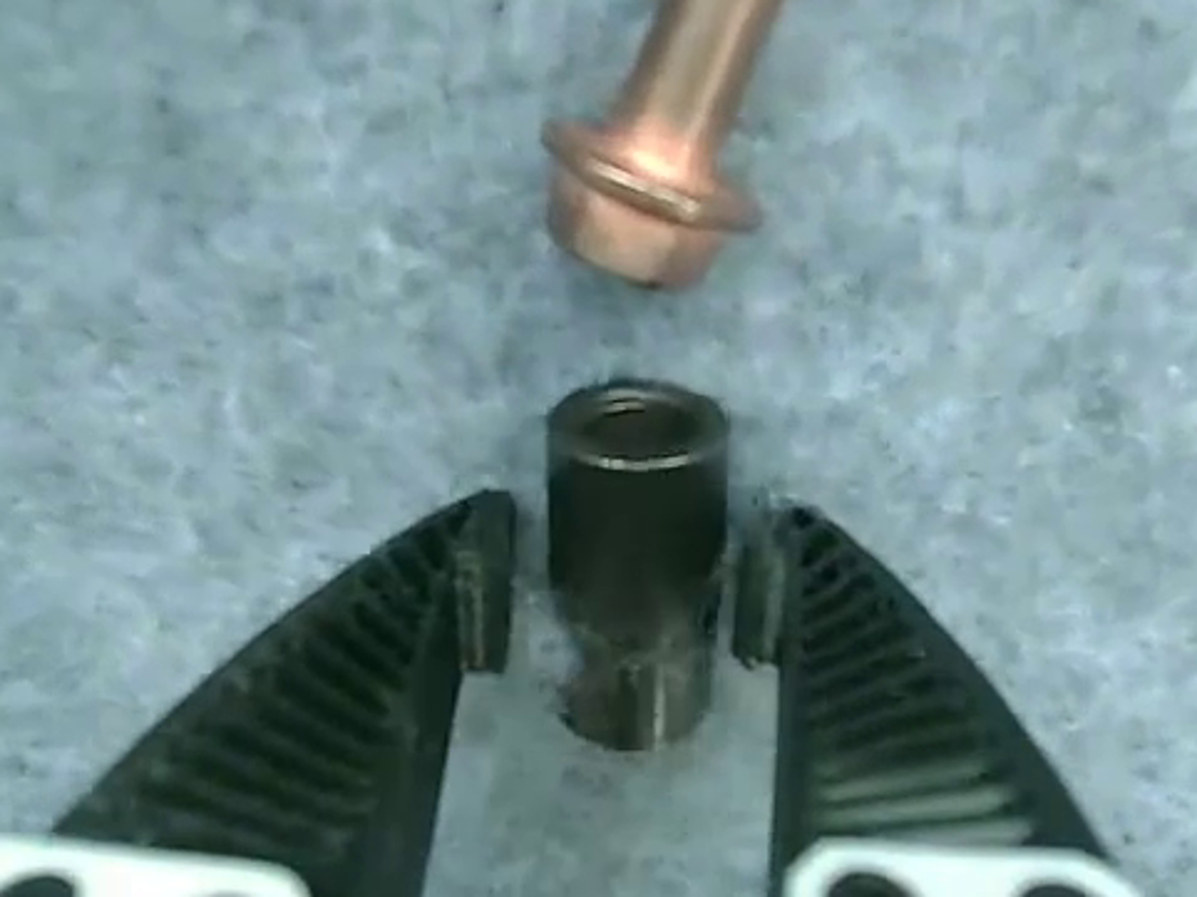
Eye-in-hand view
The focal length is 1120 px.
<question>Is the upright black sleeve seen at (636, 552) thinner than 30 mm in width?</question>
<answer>Yes</answer>
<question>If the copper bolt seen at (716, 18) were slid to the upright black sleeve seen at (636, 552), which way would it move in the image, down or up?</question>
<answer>Down</answer>
